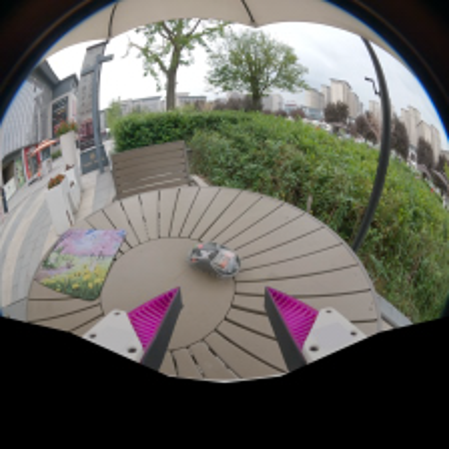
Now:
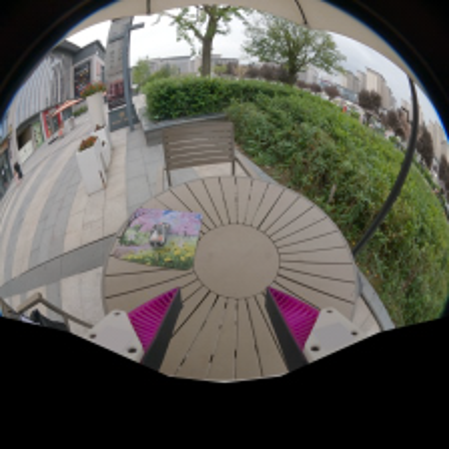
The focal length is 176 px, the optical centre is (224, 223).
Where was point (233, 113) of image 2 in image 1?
[196, 144]
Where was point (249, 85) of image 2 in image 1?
[213, 115]
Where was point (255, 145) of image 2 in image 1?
[221, 173]
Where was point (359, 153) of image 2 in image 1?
[331, 157]
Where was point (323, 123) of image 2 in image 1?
[289, 137]
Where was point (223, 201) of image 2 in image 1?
[157, 213]
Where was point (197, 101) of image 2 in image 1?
[161, 136]
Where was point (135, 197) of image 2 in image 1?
hidden
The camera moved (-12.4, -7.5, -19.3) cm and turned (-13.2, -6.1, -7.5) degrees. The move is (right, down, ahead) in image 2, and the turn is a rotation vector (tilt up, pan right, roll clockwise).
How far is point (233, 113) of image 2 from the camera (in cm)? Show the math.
Match in image 1: (196, 144)
Lens distortion: too large to triangulate
Estimated depth ≈ 255.4 cm
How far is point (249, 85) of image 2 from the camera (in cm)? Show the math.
Match in image 1: (213, 115)
Lens distortion: too large to triangulate
Estimated depth ≈ 297.7 cm
